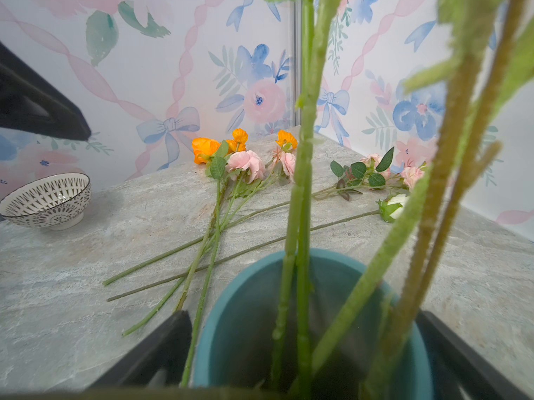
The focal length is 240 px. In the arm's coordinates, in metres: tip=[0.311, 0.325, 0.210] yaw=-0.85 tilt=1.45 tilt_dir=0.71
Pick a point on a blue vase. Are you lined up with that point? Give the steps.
Blue vase: at (234, 345)
Where the gripper would land if lowered vertically: (298, 342)
Gap right in the picture ≈ -0.026 m
Gap up in the picture ≈ -0.005 m
Picture right, in the arm's axes = (cos(yaw), sin(yaw)) = (cos(-0.85), sin(-0.85)) = (0.660, -0.751)
Picture up, in the arm's axes = (-sin(yaw), cos(yaw)) = (0.751, 0.660)
Move = gap right × picture right + gap up × picture up = -0.026 × (0.660, -0.751) + (-0.005) × (0.751, 0.660) = (-0.021, 0.016) m
New position = tip + move = (0.311, 0.325) + (-0.021, 0.016) = (0.290, 0.341) m
Length of the move = √((-0.021)² + 0.016²) = 0.026 m
Lined up (within 0.02 m)? 0.026 ≥ 0.02, so no
